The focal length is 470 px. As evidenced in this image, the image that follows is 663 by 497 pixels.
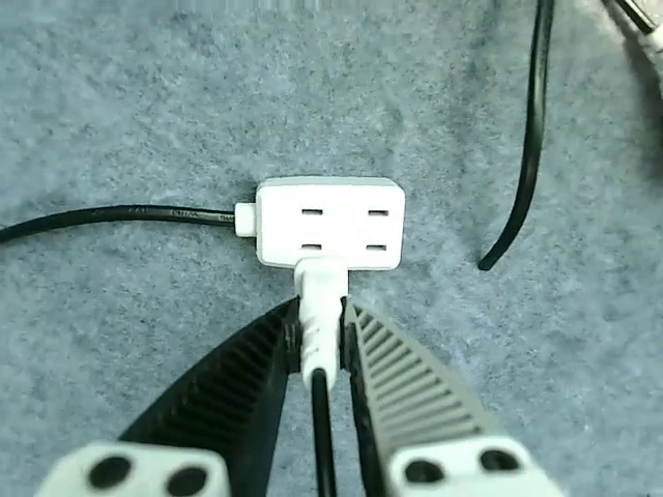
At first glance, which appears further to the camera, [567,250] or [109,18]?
[567,250]

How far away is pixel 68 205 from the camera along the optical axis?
0.16m

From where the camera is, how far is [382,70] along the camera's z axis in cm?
15.9

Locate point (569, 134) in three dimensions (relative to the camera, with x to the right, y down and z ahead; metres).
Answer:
(0.087, -0.042, 0.174)

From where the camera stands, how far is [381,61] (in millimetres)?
159

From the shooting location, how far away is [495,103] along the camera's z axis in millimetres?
167

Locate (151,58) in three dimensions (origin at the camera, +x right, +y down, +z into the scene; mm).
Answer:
(-58, -61, 151)

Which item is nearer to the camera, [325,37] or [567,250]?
[325,37]

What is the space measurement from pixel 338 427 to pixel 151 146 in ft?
0.46

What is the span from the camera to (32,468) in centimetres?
20.2

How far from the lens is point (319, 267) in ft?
0.46

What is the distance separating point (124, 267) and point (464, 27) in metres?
0.15

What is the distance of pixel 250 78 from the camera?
15.6 centimetres

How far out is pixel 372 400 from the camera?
9.2 cm

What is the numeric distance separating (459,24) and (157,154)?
111 mm

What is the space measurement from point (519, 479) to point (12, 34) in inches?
7.06

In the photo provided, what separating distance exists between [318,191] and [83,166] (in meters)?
0.08

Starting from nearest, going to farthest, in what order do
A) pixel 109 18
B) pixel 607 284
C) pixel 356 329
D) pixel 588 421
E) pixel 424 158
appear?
pixel 356 329 < pixel 109 18 < pixel 424 158 < pixel 607 284 < pixel 588 421

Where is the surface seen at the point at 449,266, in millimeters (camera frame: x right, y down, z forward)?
(47, 7, 187)

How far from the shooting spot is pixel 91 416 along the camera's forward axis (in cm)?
19.5

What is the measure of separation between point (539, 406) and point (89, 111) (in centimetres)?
22.0

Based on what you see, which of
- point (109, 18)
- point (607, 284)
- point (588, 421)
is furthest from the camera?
point (588, 421)
